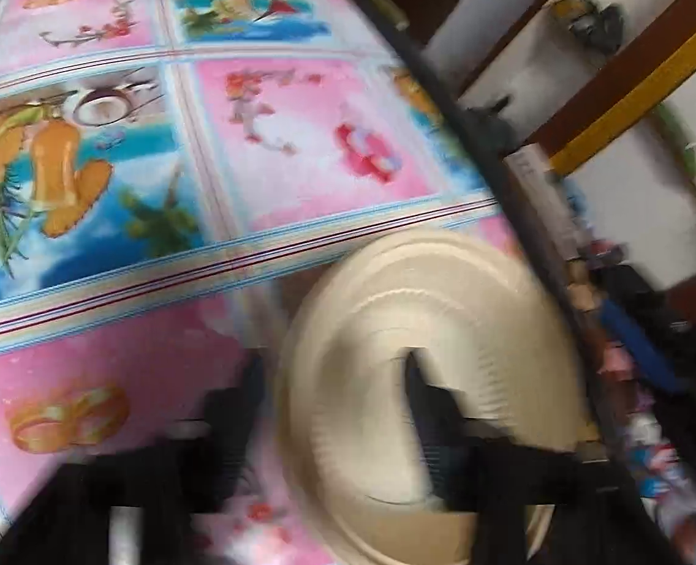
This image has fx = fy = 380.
> From where this photo was taken, how far away is the cream plate at (x=351, y=348)?
About 16.9 centimetres
> Looking at this photo, what's the depth of the point at (x=453, y=310)?
About 18.2 centimetres
> How far from the cream plate at (x=351, y=348) is the point at (x=198, y=10)?
About 26.7 centimetres
> Judging from the image, how far is the point at (x=565, y=114) from the point at (x=453, y=310)?
About 107.5 centimetres
> Depth reading at the point at (x=554, y=340)?
About 16.7 centimetres
